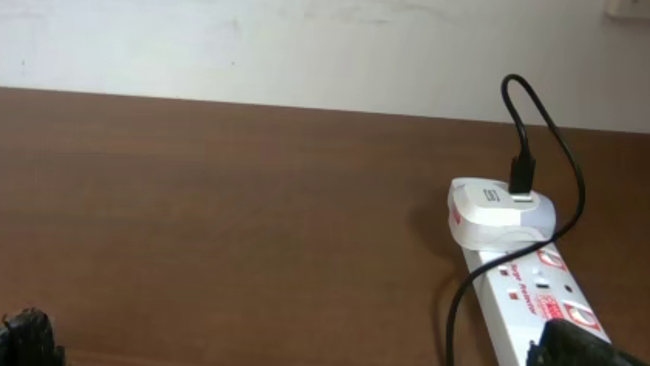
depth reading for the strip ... 32 cm
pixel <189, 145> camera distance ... 52 cm
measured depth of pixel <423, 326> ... 33 cm
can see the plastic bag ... no
